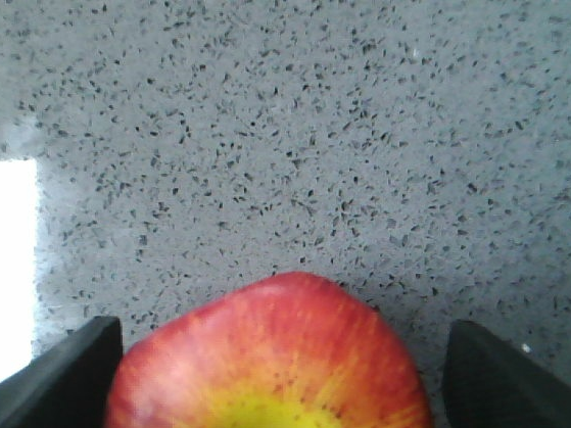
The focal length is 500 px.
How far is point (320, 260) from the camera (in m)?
0.159
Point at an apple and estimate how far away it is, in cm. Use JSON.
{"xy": [281, 387], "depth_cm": 9.1}
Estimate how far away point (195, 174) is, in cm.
16.4
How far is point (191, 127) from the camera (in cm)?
16.6
